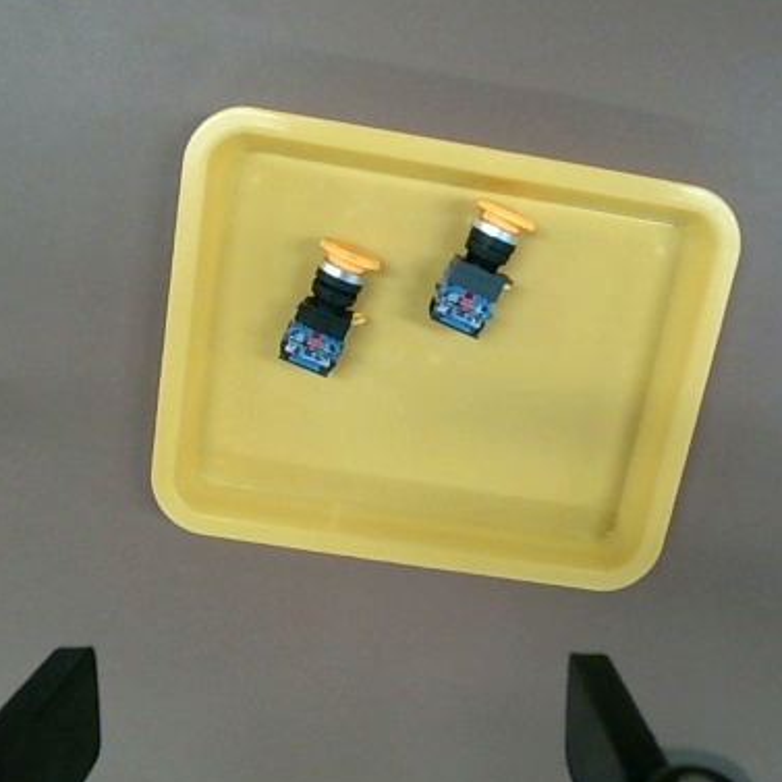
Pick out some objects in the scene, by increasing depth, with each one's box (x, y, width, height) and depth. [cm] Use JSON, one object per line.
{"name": "small toy figure", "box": [429, 199, 106, 139], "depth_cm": 48.0}
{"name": "small toy figure", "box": [280, 239, 102, 136], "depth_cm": 48.3}
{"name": "yellow plastic tray", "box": [151, 108, 590, 481], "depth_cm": 53.5}

